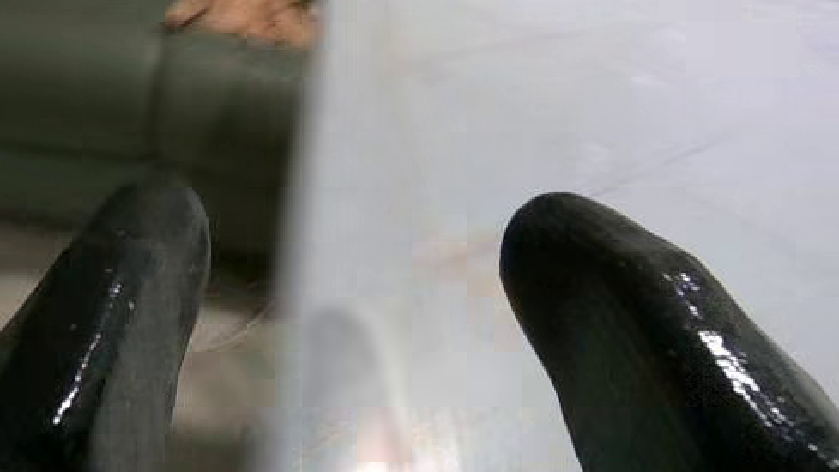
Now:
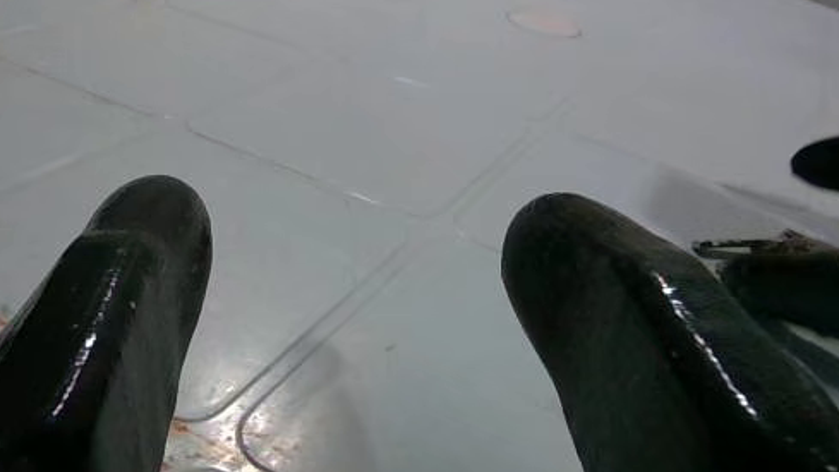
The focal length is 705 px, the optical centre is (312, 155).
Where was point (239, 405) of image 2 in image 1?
out of view
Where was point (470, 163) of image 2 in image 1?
out of view
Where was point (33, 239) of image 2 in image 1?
hidden
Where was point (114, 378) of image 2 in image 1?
on the gripper
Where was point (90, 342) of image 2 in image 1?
on the gripper
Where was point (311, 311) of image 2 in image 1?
out of view
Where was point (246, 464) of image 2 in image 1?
out of view
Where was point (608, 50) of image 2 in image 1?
out of view
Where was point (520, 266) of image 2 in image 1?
on the gripper
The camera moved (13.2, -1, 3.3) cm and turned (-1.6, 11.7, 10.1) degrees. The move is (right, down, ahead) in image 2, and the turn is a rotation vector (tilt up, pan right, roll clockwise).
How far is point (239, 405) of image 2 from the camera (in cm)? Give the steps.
Same point in image 1: out of view, so can't triangulate
Depth by eye ≈ 16.4 cm
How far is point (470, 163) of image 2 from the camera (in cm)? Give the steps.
Same point in image 1: out of view, so can't triangulate
Depth by eye ≈ 28.7 cm
